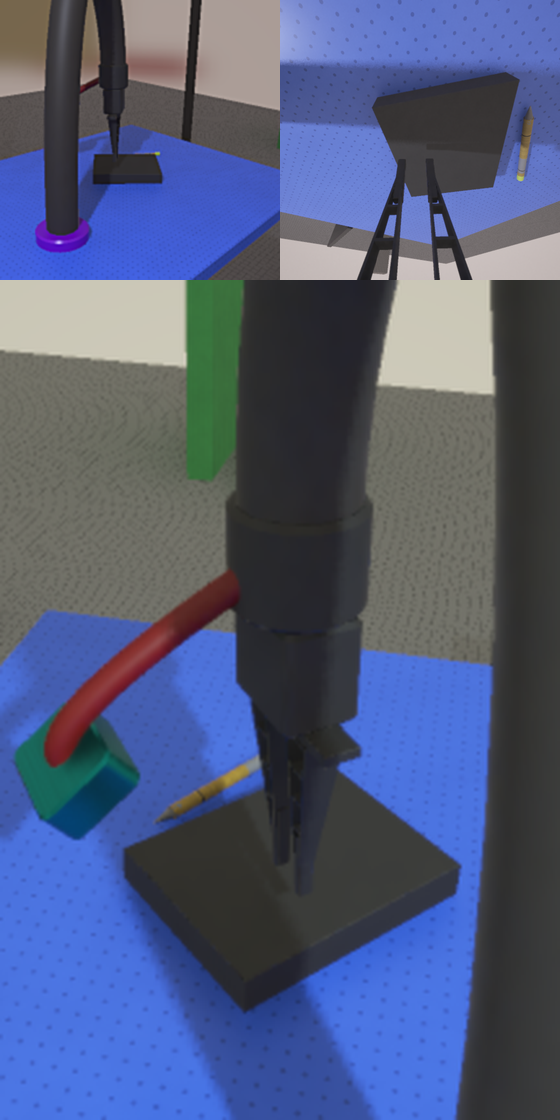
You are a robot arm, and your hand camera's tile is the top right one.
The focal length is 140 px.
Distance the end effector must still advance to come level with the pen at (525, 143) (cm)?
roughly 3.9 cm

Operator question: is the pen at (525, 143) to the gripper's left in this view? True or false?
false

